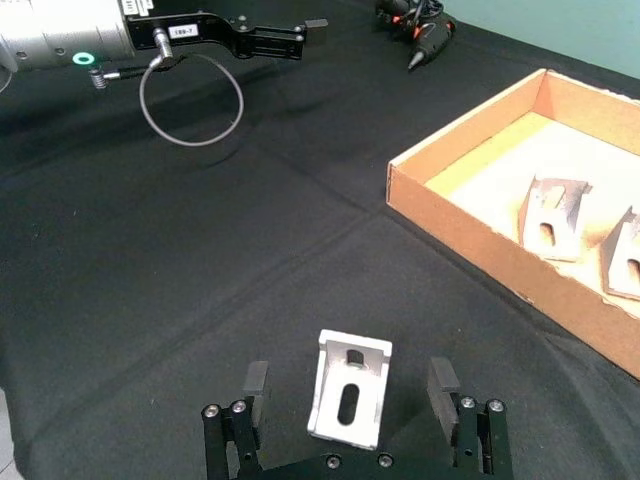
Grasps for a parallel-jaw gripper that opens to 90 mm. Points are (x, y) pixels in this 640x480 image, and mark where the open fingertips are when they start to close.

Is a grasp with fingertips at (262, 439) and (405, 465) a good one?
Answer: No

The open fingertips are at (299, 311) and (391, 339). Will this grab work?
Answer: No

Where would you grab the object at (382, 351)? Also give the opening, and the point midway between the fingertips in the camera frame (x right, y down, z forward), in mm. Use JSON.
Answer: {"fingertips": [[295, 385], [404, 410]], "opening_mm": 57, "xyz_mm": [15, 80, 200]}

